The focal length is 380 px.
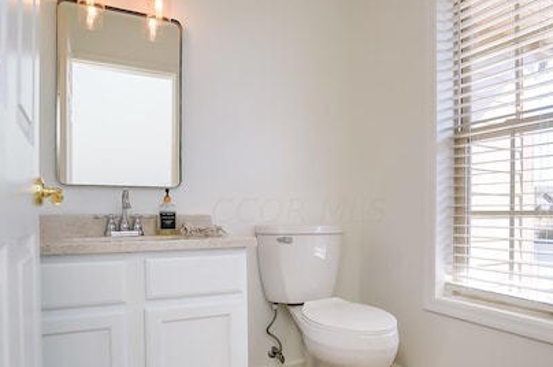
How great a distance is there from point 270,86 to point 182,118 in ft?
1.84

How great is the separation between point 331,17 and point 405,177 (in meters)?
1.17

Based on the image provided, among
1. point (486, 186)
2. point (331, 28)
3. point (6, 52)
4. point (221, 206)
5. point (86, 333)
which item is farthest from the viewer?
point (331, 28)

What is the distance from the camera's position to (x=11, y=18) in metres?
0.60

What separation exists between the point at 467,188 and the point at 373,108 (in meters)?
0.80

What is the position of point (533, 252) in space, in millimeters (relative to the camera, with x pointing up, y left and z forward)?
(-292, -1084, 1540)

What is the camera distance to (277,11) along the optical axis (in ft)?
7.74

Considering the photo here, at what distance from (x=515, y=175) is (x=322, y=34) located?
1.46 meters

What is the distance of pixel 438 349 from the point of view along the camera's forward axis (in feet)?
6.06

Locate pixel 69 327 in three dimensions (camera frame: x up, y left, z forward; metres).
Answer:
(-0.48, 0.68, 1.28)

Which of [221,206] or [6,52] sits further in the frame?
[221,206]

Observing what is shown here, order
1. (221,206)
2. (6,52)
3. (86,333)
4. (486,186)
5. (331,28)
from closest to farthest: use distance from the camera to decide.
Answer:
(6,52) → (86,333) → (486,186) → (221,206) → (331,28)

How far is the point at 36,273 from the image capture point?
2.88 feet

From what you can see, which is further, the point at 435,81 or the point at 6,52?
the point at 435,81

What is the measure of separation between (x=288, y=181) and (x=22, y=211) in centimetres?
171

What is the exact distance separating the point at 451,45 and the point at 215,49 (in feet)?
4.09

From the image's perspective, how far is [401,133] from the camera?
218cm

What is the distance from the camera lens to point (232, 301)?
1.52 metres

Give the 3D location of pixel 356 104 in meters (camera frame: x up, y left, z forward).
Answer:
(0.51, -0.54, 2.55)

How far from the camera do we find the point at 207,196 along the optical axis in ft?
6.86

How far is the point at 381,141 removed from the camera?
2.33 m

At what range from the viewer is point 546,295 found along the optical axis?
58.0 inches

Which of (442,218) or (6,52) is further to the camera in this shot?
(442,218)
